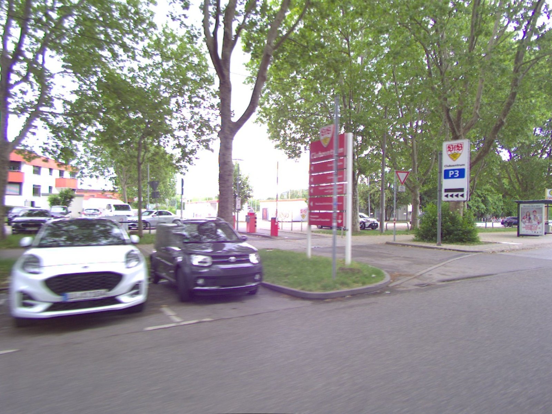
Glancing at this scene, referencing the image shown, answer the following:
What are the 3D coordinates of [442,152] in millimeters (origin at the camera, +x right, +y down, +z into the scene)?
(7858, -2472, 16576)

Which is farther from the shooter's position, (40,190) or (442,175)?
(40,190)

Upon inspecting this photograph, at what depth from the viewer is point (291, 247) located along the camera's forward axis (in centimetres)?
1297

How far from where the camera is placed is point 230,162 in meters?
11.1

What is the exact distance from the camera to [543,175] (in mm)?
42380

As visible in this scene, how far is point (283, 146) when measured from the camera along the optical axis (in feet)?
107

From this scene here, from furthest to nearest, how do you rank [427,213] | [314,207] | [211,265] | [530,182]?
[530,182] → [427,213] → [314,207] → [211,265]

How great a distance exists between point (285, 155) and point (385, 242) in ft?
46.2

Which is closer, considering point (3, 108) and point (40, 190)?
point (3, 108)

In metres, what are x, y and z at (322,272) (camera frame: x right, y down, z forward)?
(1.05, 1.43, 7.78)

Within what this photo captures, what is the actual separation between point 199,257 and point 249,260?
977mm

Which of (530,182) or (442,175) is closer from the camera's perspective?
(442,175)

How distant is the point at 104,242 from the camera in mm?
5320

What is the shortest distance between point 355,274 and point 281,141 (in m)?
25.2

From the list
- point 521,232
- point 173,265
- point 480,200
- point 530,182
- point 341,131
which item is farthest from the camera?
point 480,200

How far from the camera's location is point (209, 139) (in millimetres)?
18669

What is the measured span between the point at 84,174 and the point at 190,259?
3448cm

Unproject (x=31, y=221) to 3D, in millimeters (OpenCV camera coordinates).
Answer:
(-12283, 712, 16340)

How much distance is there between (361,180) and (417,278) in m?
51.1

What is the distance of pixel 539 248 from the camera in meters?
16.0

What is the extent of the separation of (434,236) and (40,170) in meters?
47.4

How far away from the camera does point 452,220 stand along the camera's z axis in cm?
1834

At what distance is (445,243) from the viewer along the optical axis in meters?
16.1
